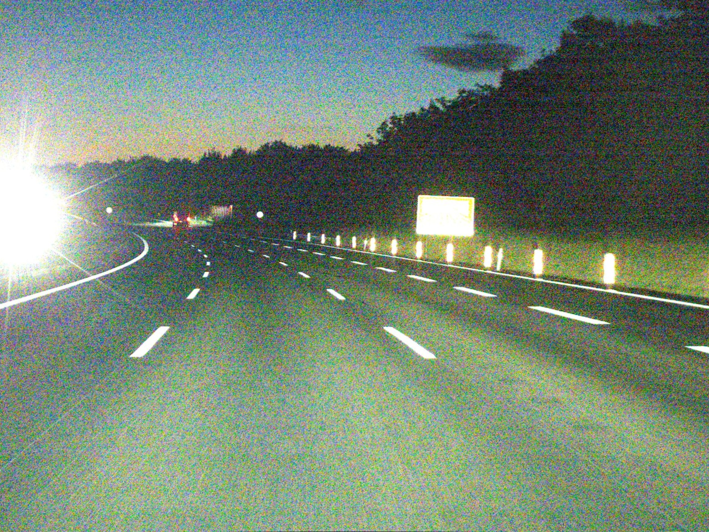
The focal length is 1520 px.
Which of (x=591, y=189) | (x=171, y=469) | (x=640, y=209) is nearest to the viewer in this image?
(x=171, y=469)

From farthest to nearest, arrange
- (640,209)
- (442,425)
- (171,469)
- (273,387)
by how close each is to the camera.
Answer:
(640,209) > (273,387) > (442,425) > (171,469)

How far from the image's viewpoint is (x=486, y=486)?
9.40 metres

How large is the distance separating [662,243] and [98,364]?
42845mm

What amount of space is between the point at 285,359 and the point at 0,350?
154 inches

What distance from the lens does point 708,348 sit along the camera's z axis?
20856 mm

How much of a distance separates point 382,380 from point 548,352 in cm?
440

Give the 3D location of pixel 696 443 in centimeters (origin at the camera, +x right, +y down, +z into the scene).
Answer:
(257, 133, 1145)

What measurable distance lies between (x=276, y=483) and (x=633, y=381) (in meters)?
7.66

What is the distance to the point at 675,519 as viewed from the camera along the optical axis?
834 cm

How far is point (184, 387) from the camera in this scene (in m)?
15.4

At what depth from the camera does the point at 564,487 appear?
30.8 ft

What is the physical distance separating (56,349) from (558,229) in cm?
5466

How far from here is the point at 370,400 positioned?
14.4 meters

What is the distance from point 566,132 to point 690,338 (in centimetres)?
5697

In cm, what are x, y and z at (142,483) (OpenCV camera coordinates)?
(-132, 135, 947)

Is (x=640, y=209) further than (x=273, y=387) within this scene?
Yes

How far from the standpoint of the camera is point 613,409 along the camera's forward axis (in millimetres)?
13602

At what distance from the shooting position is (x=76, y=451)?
35.6 ft

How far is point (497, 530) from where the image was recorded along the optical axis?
8.00m

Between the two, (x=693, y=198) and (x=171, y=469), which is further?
(x=693, y=198)

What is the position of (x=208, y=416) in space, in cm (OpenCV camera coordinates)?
(-123, 127, 1280)
